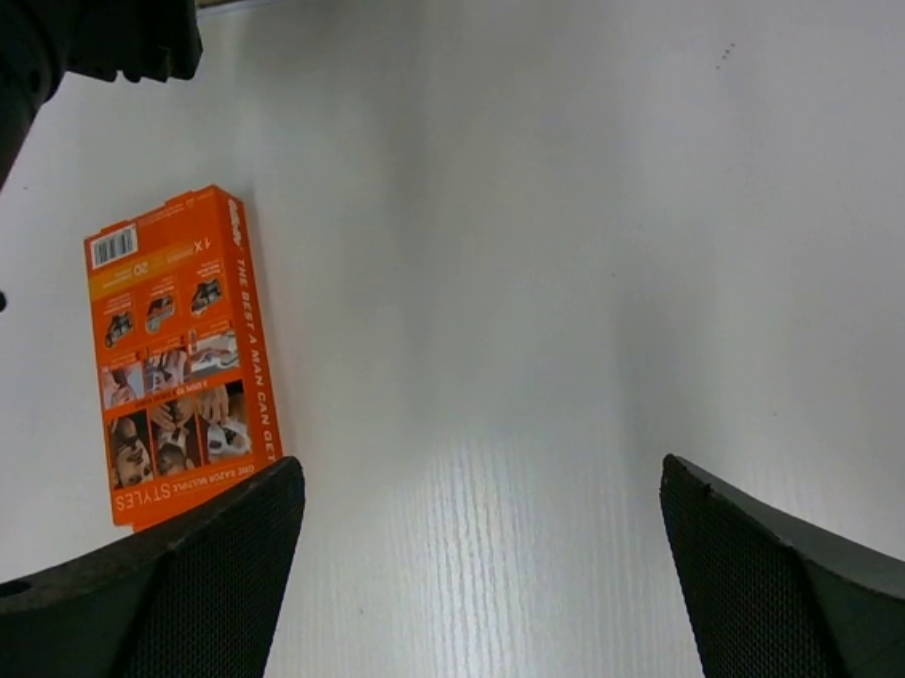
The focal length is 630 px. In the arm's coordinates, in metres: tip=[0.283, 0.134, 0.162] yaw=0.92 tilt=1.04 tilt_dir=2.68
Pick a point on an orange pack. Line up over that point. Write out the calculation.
Orange pack: at (185, 383)
Where the gripper would land: (580, 472)
Error right in the image: about -0.209 m
Error up in the image: about 0.050 m
Image right, in the arm's axes = (cos(yaw), sin(yaw)) = (cos(0.92), sin(0.92)) = (0.606, 0.796)
Image up, in the arm's axes = (-sin(yaw), cos(yaw)) = (-0.796, 0.606)
Move = error right * image right + error up * image up = -0.209 * (0.606, 0.796) + 0.050 * (-0.796, 0.606) = (-0.166, -0.136) m
Goal = tip + move = (0.283, 0.134) + (-0.166, -0.136) = (0.117, -0.002) m
Distance to move = sqrt((-0.166)^2 + (-0.136)^2) = 0.215 m
Already lined up (within 0.02 m)? 0.215 >= 0.02, so no
